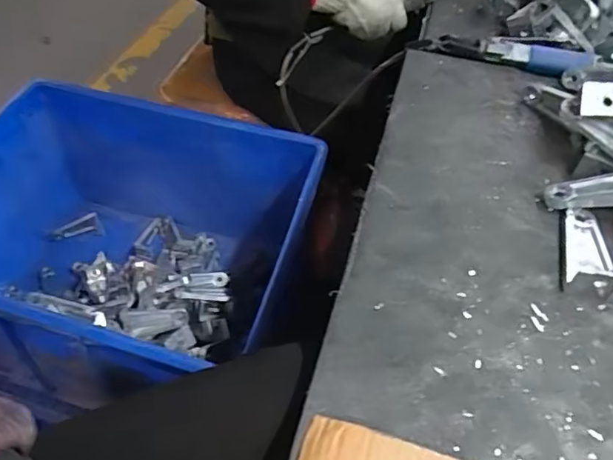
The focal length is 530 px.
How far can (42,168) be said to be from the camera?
98.4 cm

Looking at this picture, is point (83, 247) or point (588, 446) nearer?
point (588, 446)

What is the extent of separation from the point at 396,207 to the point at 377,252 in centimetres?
5.8

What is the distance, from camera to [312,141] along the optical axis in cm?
81.1

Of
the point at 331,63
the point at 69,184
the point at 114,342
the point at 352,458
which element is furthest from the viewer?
the point at 69,184

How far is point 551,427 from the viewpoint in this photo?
378 millimetres

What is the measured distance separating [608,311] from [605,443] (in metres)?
0.113

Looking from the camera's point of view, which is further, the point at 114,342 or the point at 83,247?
the point at 83,247

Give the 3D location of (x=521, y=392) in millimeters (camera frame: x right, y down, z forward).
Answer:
(152, 114, 393)

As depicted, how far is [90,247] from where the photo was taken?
102.8cm

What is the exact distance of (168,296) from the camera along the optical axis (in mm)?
846

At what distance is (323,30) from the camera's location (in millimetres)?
768

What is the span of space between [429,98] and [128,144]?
554 millimetres

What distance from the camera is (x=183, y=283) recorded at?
843mm

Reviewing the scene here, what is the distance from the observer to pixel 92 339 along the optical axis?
1.979 feet

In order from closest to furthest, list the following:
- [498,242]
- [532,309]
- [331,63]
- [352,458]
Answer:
[352,458] → [532,309] → [498,242] → [331,63]

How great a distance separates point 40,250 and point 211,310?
40.3 centimetres

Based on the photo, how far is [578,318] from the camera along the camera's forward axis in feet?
1.433

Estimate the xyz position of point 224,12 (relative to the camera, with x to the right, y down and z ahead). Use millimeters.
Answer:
(-118, -314, 749)

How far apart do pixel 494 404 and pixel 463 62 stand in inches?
17.03

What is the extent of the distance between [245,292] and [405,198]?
448mm

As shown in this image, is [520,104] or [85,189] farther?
[85,189]

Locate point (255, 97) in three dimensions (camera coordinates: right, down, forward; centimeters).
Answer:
(-10.0, -25.8, 101.7)
